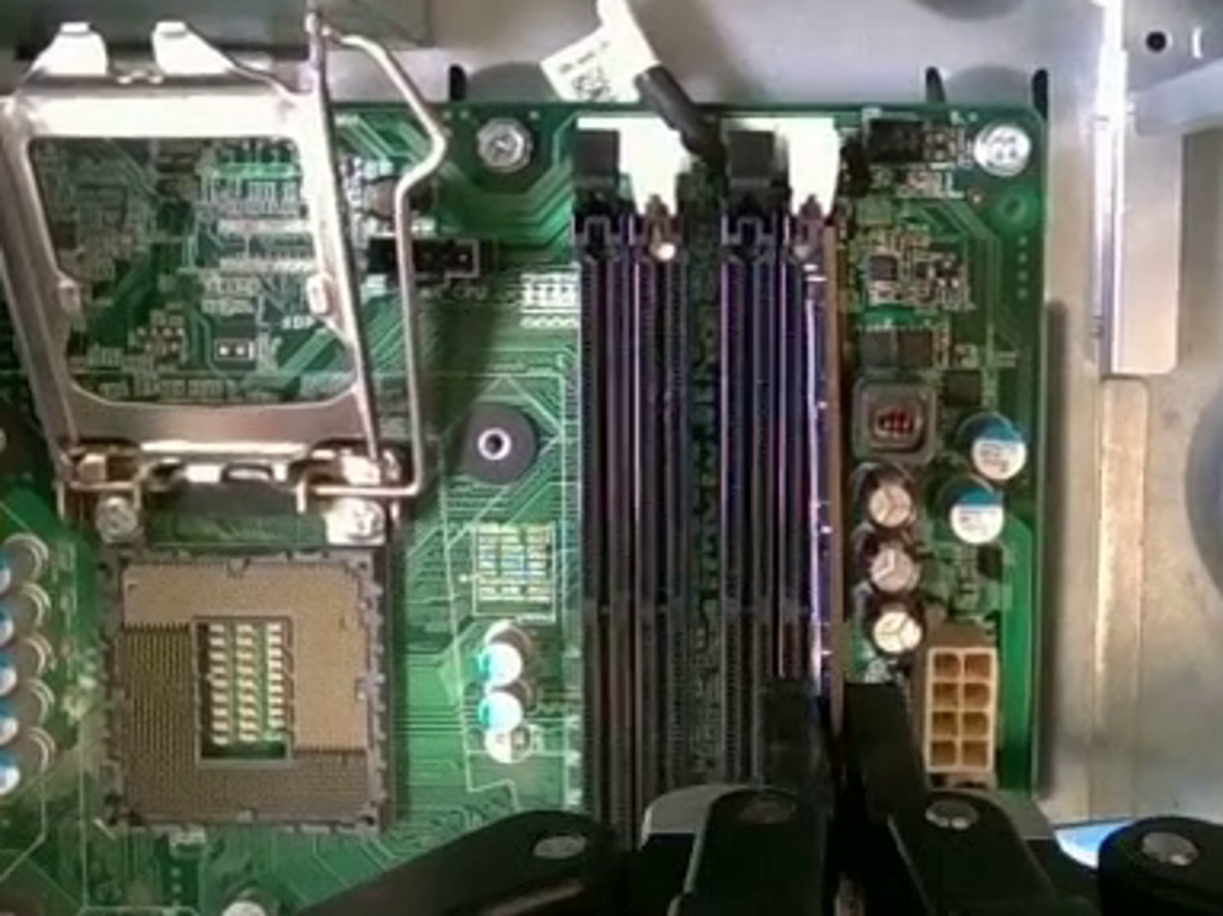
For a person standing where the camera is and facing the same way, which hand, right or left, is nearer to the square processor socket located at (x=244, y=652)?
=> left
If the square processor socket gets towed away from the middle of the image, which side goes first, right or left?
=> left
